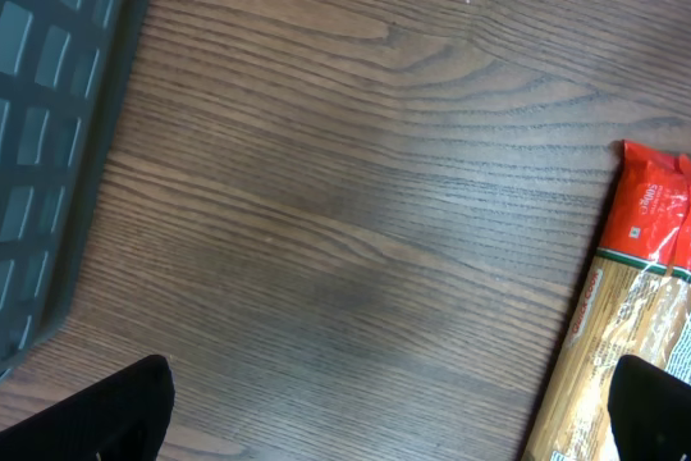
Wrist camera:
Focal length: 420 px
**Question:** The long orange-ended spaghetti packet: nearer than 9 centimeters to the end effector's fingertips?
**Answer:** No.

